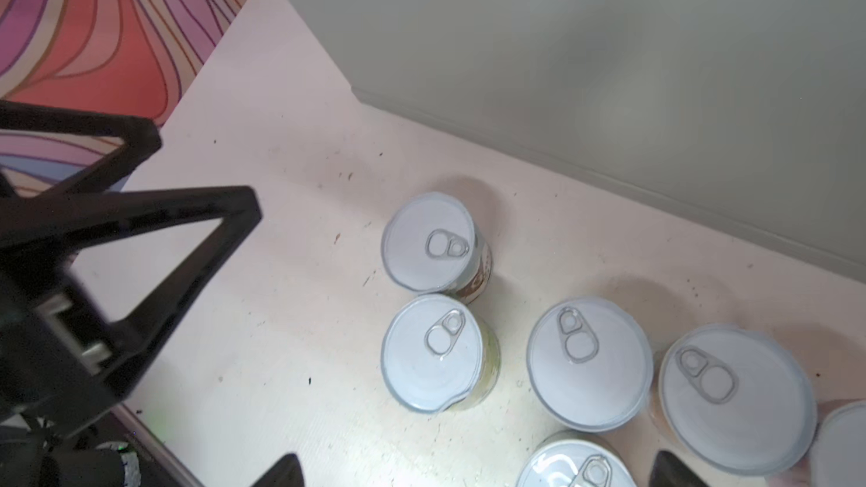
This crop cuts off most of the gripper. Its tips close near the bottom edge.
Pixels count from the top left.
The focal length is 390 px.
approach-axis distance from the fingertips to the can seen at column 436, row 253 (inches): 8
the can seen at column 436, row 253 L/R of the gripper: left
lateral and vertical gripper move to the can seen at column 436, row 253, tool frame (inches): left: 1, down: 2
